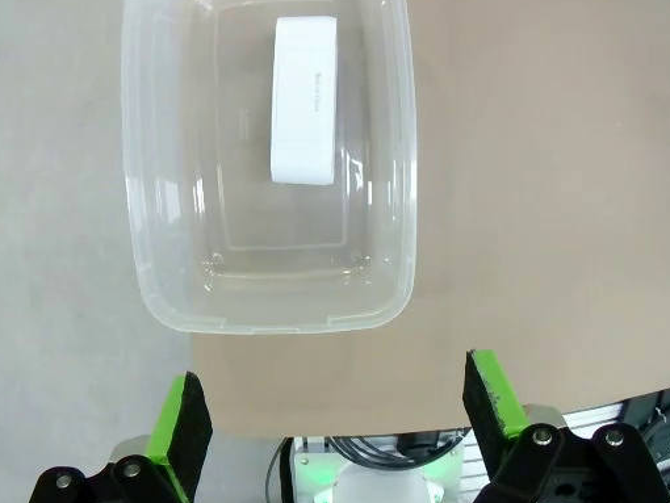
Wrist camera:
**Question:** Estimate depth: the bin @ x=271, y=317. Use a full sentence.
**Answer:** Looking through the camera, the bin @ x=271, y=317 is about 36.4 centimeters away.

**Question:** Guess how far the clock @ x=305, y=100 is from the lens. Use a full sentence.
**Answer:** The camera sees the clock @ x=305, y=100 at a depth of 34.8 centimeters.

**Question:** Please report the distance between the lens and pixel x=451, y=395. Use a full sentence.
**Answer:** From the lens, pixel x=451, y=395 is about 46.9 centimeters away.

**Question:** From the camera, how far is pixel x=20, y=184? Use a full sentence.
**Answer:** Pixel x=20, y=184 appears at a camera distance of 125.5 centimeters.

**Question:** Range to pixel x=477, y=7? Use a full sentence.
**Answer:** The depth at pixel x=477, y=7 is 40.2 centimeters.

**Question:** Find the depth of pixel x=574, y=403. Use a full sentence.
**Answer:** In this image, the depth of pixel x=574, y=403 is roughly 47.4 centimeters.

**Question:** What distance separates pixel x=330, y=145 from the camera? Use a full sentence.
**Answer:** From the lens, pixel x=330, y=145 is about 35.5 centimeters away.

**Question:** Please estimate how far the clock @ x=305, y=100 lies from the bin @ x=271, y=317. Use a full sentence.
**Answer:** In the real scene, the clock @ x=305, y=100 and the bin @ x=271, y=317 are separated by 16.8 centimeters, point to point.

